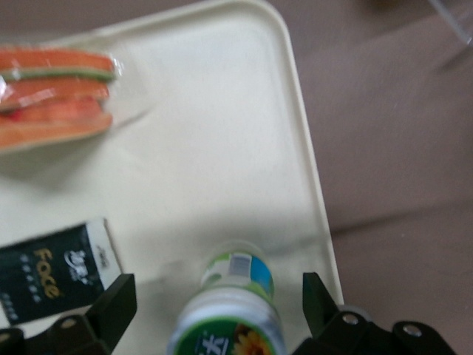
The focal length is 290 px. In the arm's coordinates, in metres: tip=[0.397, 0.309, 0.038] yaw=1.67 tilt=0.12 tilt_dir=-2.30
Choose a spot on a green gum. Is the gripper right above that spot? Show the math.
Green gum: at (232, 307)
Where the gripper would land: (221, 275)
Error right in the image ≈ 0.009 m
Error up in the image ≈ -0.001 m
Image right, in the arm's axes = (cos(yaw), sin(yaw)) = (cos(1.67), sin(1.67)) = (-0.099, 0.995)
Image up, in the arm's axes = (-sin(yaw), cos(yaw)) = (-0.995, -0.099)
Move = error right · image right + error up · image up = 0.009 · (-0.099, 0.995) + (-0.001) · (-0.995, -0.099) = (0.000, 0.009) m
Goal = tip + move = (0.397, 0.309) + (0.000, 0.009) = (0.397, 0.318) m
Length of the move = √(0.000² + 0.009²) = 0.009 m
Lined up (within 0.02 m)? 0.009 < 0.02, so yes
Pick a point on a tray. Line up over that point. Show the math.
Tray: at (222, 132)
Where the gripper would land: (221, 275)
Error right in the image ≈ -0.005 m
Error up in the image ≈ 0.083 m
Image right, in the arm's axes = (cos(yaw), sin(yaw)) = (cos(1.67), sin(1.67)) = (-0.099, 0.995)
Image up, in the arm's axes = (-sin(yaw), cos(yaw)) = (-0.995, -0.099)
Move = error right · image right + error up · image up = -0.005 · (-0.099, 0.995) + 0.083 · (-0.995, -0.099) = (-0.082, -0.013) m
Goal = tip + move = (0.397, 0.309) + (-0.082, -0.013) = (0.315, 0.296) m
Length of the move = √((-0.082)² + (-0.013)²) = 0.083 m
Lined up already (within 0.02 m)? 0.083 ≥ 0.02, so no
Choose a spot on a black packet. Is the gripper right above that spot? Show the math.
Black packet: at (55, 271)
Where the gripper would land: (221, 275)
Error right in the image ≈ -0.110 m
Error up in the image ≈ -0.005 m
Image right, in the arm's axes = (cos(yaw), sin(yaw)) = (cos(1.67), sin(1.67)) = (-0.099, 0.995)
Image up, in the arm's axes = (-sin(yaw), cos(yaw)) = (-0.995, -0.099)
Move = error right · image right + error up · image up = -0.110 · (-0.099, 0.995) + (-0.005) · (-0.995, -0.099) = (0.016, -0.109) m
Goal = tip + move = (0.397, 0.309) + (0.016, -0.109) = (0.413, 0.200) m
Length of the move = √(0.016² + (-0.109)²) = 0.110 m
Lined up (within 0.02 m)? 0.110 ≥ 0.02, so no
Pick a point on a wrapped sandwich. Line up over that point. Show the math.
Wrapped sandwich: at (55, 96)
Where the gripper would land: (221, 275)
Error right in the image ≈ -0.093 m
Error up in the image ≈ 0.101 m
Image right, in the arm's axes = (cos(yaw), sin(yaw)) = (cos(1.67), sin(1.67)) = (-0.099, 0.995)
Image up, in the arm's axes = (-sin(yaw), cos(yaw)) = (-0.995, -0.099)
Move = error right · image right + error up · image up = -0.093 · (-0.099, 0.995) + 0.101 · (-0.995, -0.099) = (-0.091, -0.103) m
Goal = tip + move = (0.397, 0.309) + (-0.091, -0.103) = (0.306, 0.206) m
Length of the move = √((-0.091)² + (-0.103)²) = 0.137 m
Lined up already (within 0.02 m)? 0.137 ≥ 0.02, so no
